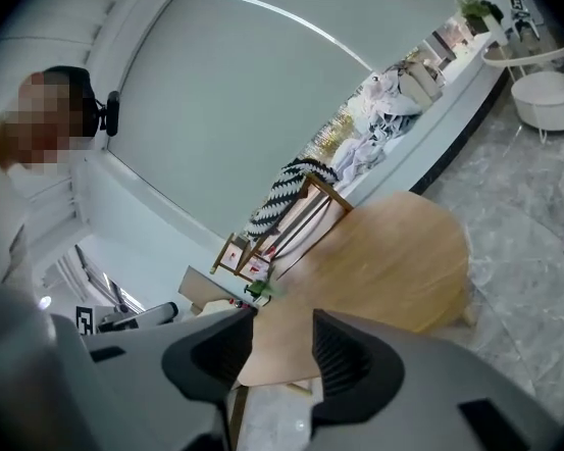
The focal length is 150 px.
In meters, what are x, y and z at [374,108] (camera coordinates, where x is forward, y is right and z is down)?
(0.771, 0.574, -0.749)

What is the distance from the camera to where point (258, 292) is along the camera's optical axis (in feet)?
2.08

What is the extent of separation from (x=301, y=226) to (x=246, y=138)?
72.0 cm

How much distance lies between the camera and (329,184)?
2.185 ft

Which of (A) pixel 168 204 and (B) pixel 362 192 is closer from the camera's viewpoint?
(B) pixel 362 192

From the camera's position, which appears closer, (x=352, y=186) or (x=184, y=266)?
(x=352, y=186)

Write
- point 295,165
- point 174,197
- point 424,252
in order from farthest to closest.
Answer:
1. point 174,197
2. point 295,165
3. point 424,252

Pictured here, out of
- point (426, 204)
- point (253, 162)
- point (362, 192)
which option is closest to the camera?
point (426, 204)

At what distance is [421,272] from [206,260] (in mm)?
1433

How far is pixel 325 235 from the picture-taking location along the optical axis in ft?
2.27

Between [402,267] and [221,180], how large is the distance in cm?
120.7

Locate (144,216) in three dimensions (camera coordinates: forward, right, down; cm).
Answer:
(114.6, -124.5, -10.1)

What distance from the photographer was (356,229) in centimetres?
51.7

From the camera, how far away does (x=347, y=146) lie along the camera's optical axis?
3.310 ft

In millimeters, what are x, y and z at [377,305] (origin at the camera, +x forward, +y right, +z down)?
(278, 209, 171)

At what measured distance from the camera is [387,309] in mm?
253

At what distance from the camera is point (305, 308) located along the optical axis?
0.48 meters

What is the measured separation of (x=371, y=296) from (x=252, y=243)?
621 mm

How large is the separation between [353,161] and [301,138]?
0.36m

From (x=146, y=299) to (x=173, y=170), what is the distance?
93.27 inches

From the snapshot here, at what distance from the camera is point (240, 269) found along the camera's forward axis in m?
0.82

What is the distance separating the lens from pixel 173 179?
1171 mm

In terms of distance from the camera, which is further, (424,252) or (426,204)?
(426,204)
